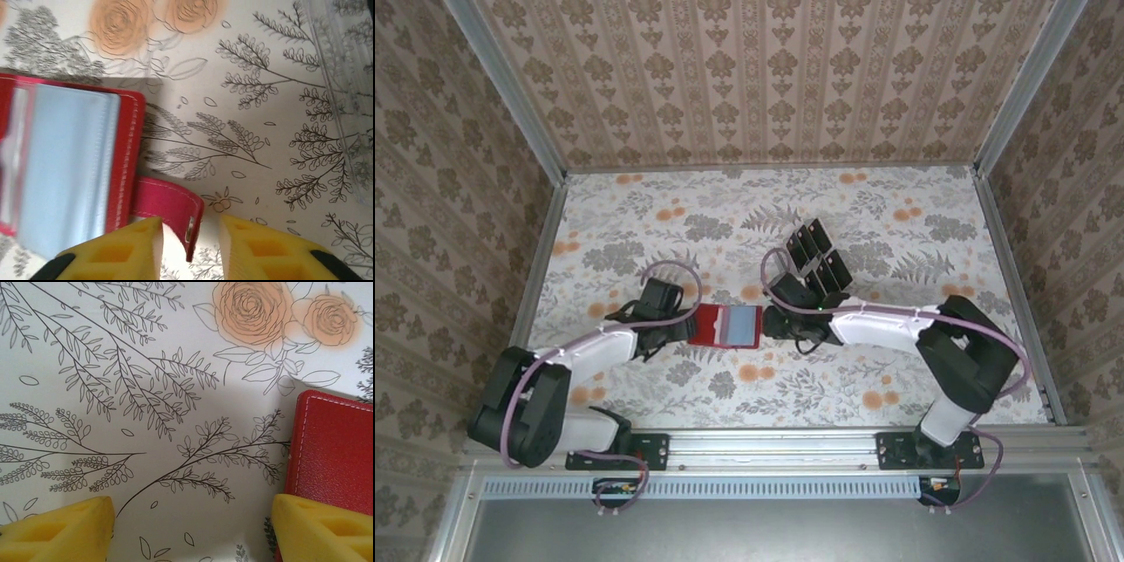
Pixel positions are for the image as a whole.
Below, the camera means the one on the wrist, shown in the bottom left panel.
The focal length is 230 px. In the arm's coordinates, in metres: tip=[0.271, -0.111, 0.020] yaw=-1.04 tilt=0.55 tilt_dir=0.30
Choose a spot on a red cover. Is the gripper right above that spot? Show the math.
Red cover: at (334, 446)
Where the gripper would land: (190, 500)
Gap right in the image ≈ 0.066 m
Gap up in the image ≈ 0.023 m
Image right, in the arm's axes = (cos(yaw), sin(yaw)) = (cos(-1.04), sin(-1.04)) = (0.506, -0.862)
Image up, in the arm's axes = (-sin(yaw), cos(yaw)) = (0.862, 0.506)
Move = gap right × image right + gap up × image up = 0.066 × (0.506, -0.862) + 0.023 × (0.862, 0.506) = (0.053, -0.045) m
Target = tip + move = (0.271, -0.111) + (0.053, -0.045) = (0.324, -0.156) m
Distance to move = √(0.053² + (-0.045)²) = 0.070 m
Lined up (within 0.02 m)? 0.070 ≥ 0.02, so no
